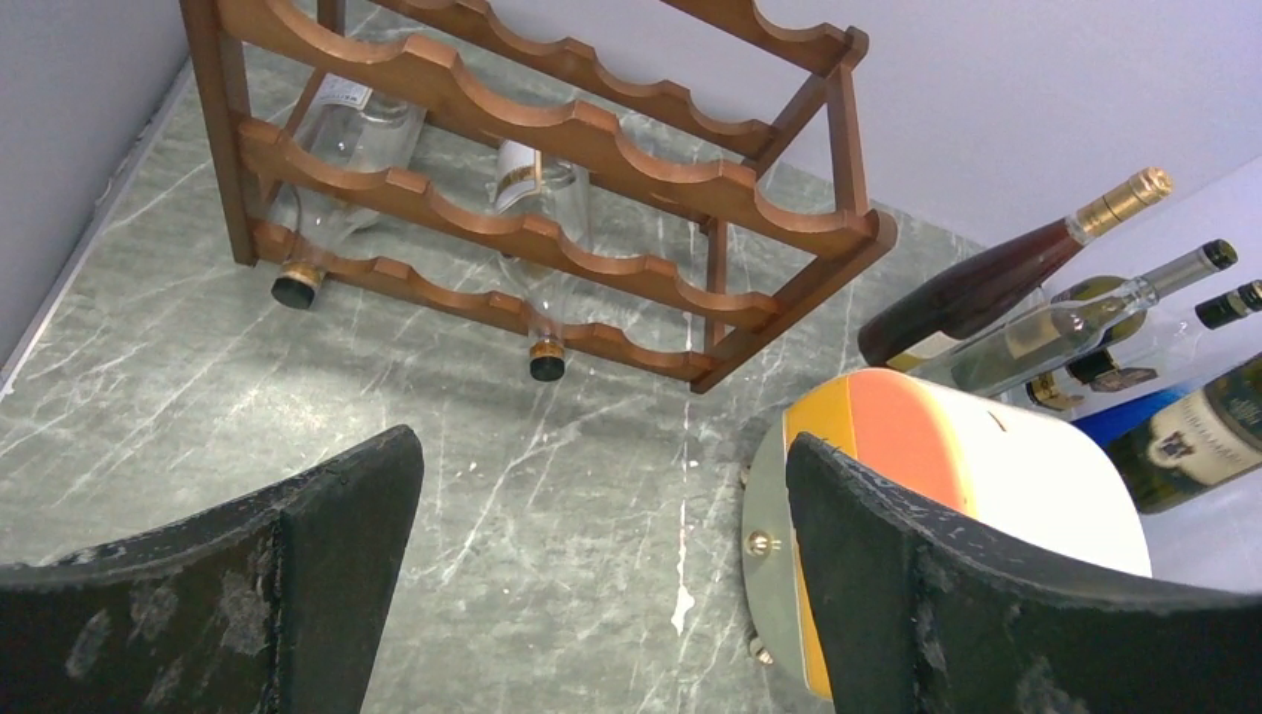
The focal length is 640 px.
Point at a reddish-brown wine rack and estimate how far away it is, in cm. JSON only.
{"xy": [410, 67], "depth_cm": 34.6}
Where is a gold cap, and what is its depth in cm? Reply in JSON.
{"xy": [1149, 185], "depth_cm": 51.2}
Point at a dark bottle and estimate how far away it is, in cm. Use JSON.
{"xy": [979, 289], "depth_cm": 63.2}
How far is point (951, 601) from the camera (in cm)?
7.2
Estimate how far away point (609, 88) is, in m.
0.588
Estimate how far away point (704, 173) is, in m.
0.401
